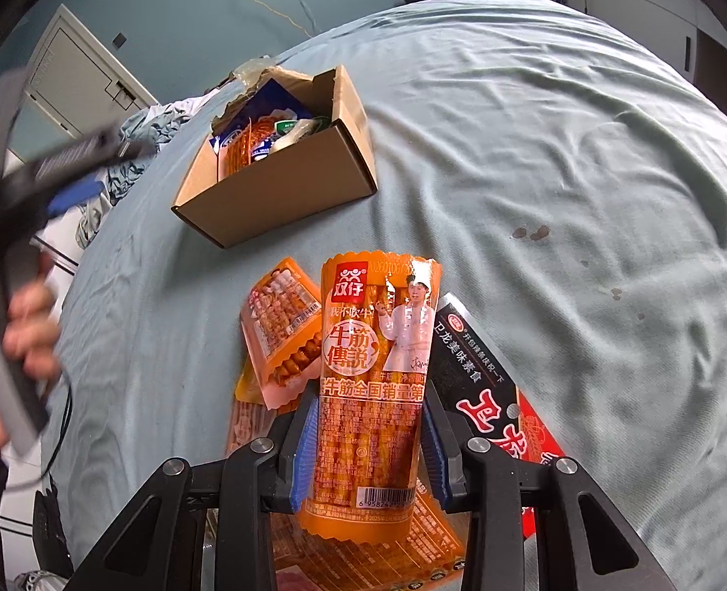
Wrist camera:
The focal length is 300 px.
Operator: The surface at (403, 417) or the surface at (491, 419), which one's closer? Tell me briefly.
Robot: The surface at (403, 417), I think.
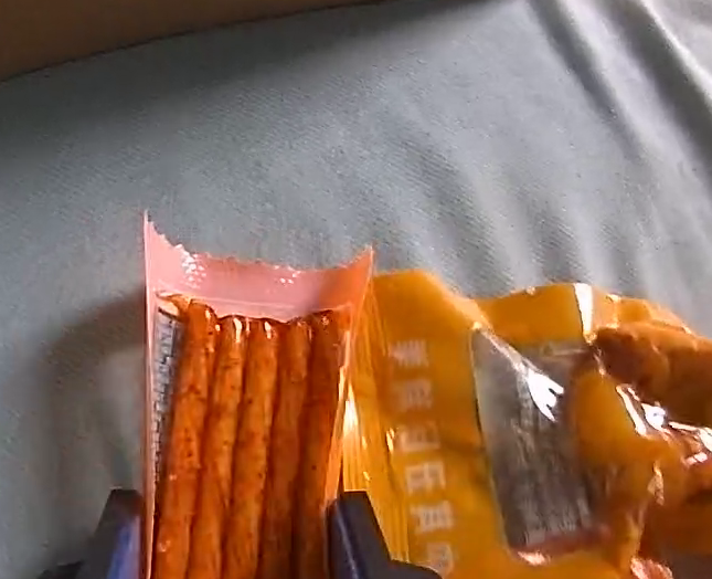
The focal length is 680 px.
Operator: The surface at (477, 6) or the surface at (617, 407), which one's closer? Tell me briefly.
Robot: The surface at (617, 407), I think.
